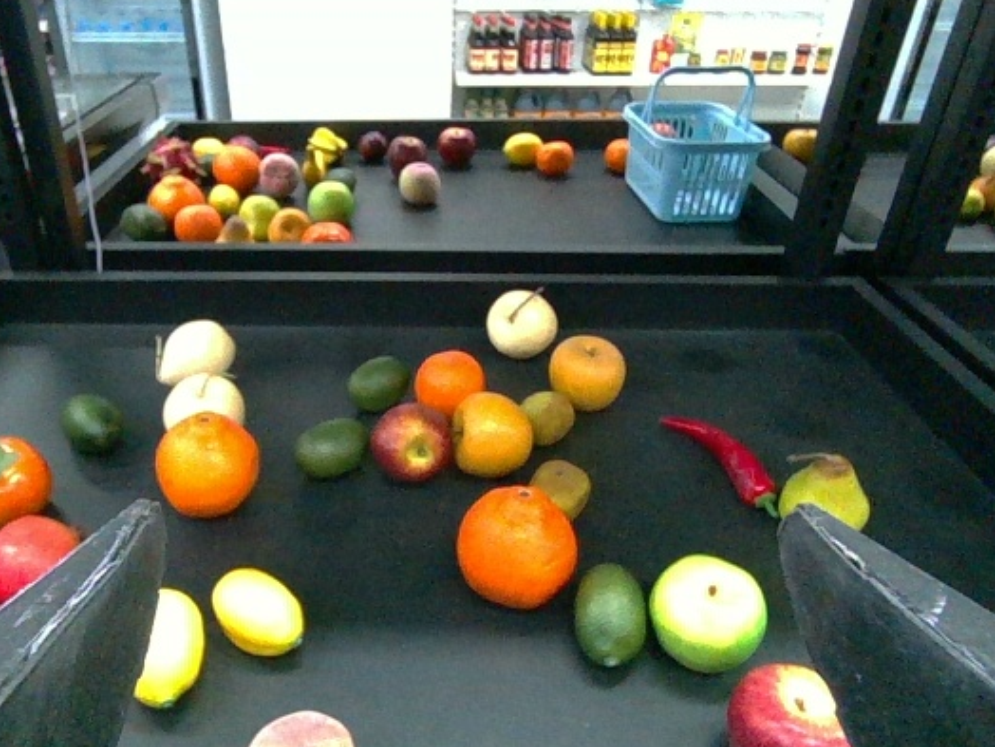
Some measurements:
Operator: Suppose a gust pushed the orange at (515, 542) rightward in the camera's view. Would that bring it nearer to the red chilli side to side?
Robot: yes
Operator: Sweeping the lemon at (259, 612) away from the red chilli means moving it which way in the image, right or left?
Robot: left
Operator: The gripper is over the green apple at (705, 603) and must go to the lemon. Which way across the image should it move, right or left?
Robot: left
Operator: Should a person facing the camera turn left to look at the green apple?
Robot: yes
